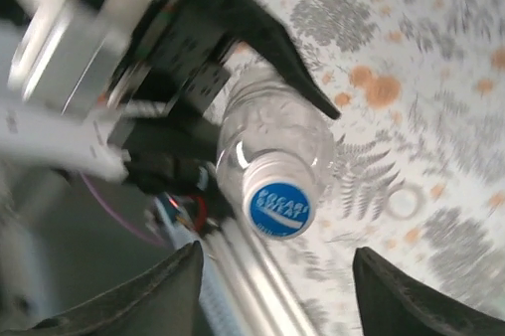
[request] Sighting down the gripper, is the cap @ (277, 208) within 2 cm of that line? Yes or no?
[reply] Yes.
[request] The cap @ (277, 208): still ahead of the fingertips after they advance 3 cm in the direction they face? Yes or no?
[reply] No.
